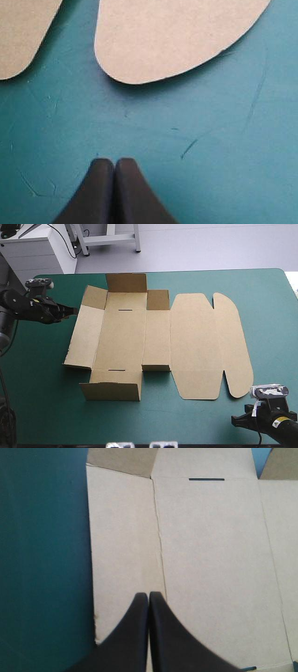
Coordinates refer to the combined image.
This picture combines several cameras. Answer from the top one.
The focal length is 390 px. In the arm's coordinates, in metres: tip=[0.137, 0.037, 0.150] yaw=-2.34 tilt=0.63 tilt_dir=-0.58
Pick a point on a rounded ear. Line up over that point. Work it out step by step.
Rounded ear: pixel (189, 0)
Going straight down, the gripper lands at: (130, 186)
Gap right in the image ~ 0.030 m
Gap up in the image ~ 0.094 m
Image right, in the arm's axes = (cos(yaw), sin(yaw)) = (cos(-2.34), sin(-2.34)) = (-0.696, -0.718)
Image up, in the arm's axes = (-sin(yaw), cos(yaw)) = (0.718, -0.696)
Move = gap right * image right + gap up * image up = 0.030 * (-0.696, -0.718) + 0.094 * (0.718, -0.696) = (0.047, -0.087) m
Target = tip + move = (0.137, 0.037) + (0.047, -0.087) = (0.184, -0.050) m
Length of the move = sqrt(0.047**2 + (-0.087)**2) = 0.099 m
Already lined up (within 0.02 m)? 0.099 >= 0.02, so no
